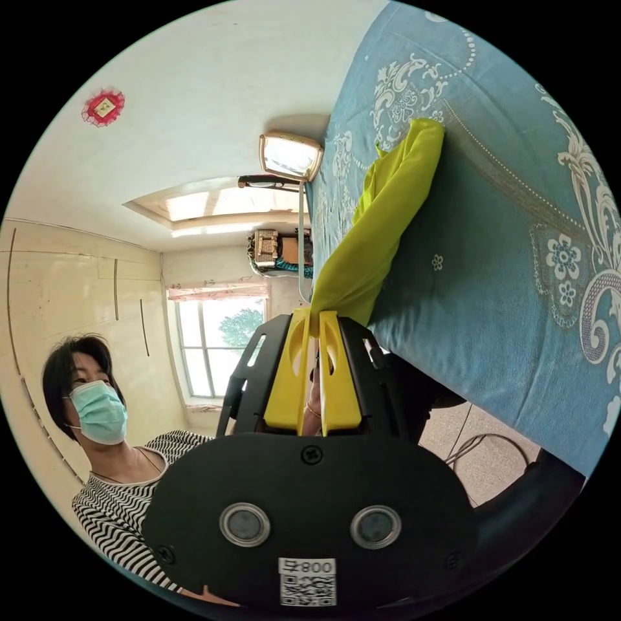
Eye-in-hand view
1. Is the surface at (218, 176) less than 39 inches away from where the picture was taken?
no
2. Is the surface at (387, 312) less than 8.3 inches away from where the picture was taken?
no
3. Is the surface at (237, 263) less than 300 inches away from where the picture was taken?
yes
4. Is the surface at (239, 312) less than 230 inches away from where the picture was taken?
yes
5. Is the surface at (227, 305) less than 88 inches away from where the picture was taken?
no
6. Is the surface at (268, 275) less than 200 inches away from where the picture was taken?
yes
